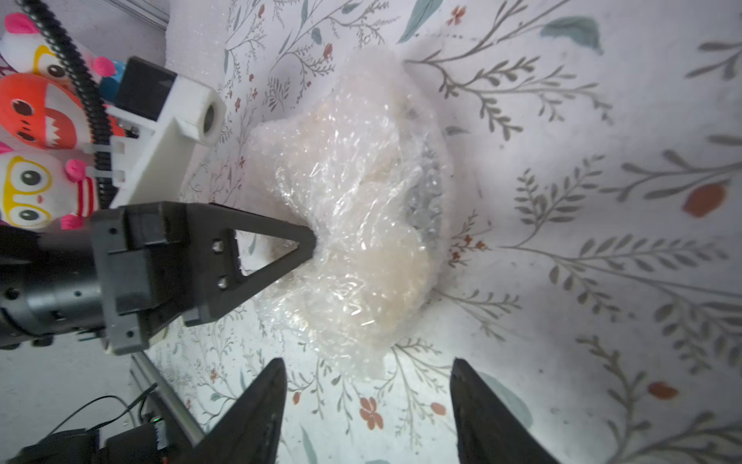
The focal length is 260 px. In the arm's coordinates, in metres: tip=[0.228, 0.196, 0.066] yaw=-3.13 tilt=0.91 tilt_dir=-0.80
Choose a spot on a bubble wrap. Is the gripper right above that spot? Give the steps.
Bubble wrap: at (351, 163)
Spot straight below the gripper: (440, 343)
Offset right in the image ≈ -0.032 m
Offset up in the image ≈ 0.091 m
Image right, in the arm's axes = (cos(yaw), sin(yaw)) = (cos(-3.13), sin(-3.13)) = (-1.000, -0.012)
Image up, in the arm's axes = (-sin(yaw), cos(yaw)) = (0.012, -1.000)
Move = offset right × image right + offset up × image up = -0.032 × (-1.000, -0.012) + 0.091 × (0.012, -1.000) = (0.033, -0.091) m
Goal = tip + move = (0.228, 0.196) + (0.033, -0.091) = (0.261, 0.105) m
Length of the move = √(0.033² + (-0.091)²) = 0.097 m
Lined up (within 0.02 m)? 0.097 ≥ 0.02, so no
